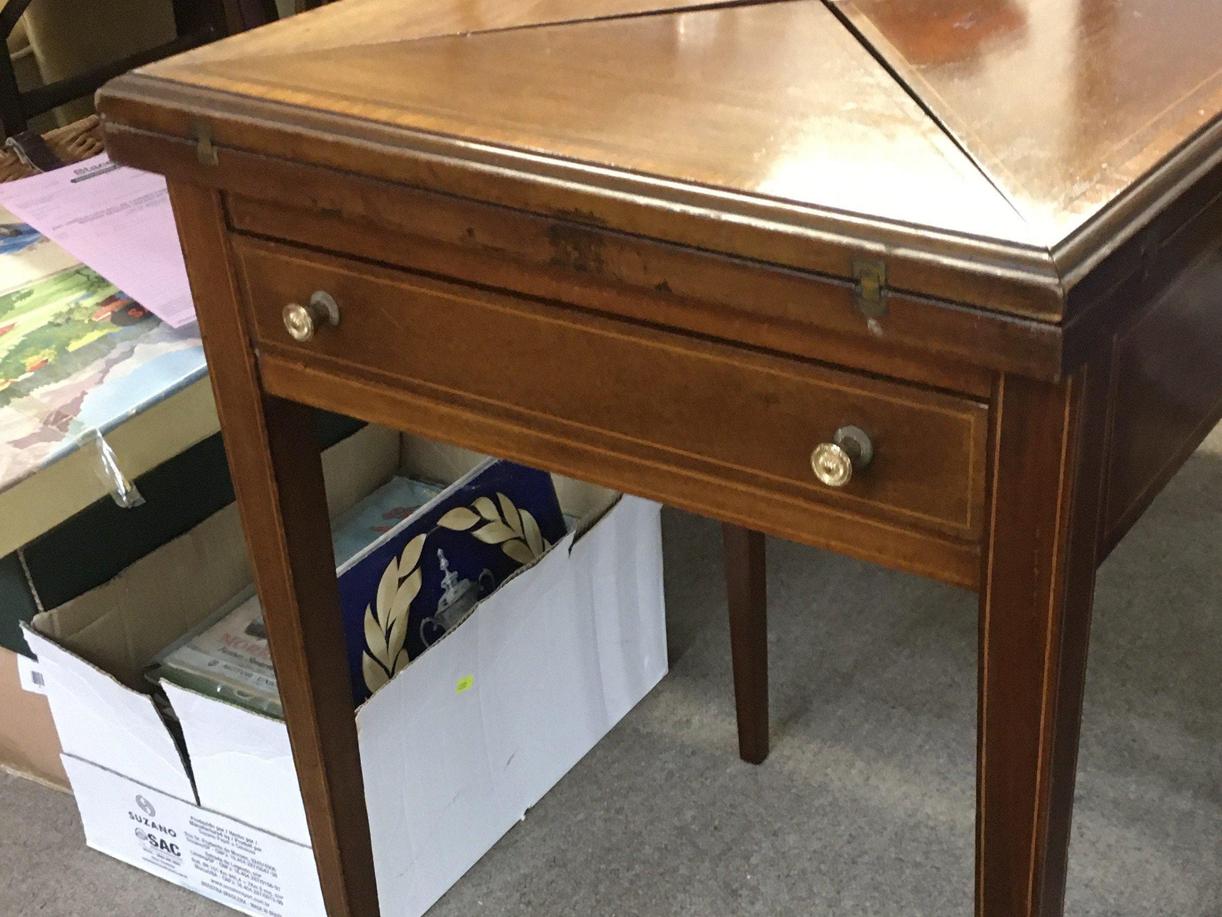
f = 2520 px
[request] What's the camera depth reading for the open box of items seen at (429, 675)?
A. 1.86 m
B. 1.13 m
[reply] A
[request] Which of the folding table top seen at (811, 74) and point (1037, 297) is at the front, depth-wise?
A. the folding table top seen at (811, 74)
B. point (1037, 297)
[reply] B
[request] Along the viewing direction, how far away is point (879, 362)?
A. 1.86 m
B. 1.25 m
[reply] B
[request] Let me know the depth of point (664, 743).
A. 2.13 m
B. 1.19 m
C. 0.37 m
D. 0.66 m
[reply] A
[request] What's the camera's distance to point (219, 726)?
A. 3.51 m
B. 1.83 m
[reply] B
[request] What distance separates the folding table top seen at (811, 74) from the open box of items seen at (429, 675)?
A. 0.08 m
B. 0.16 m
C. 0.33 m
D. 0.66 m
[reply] D
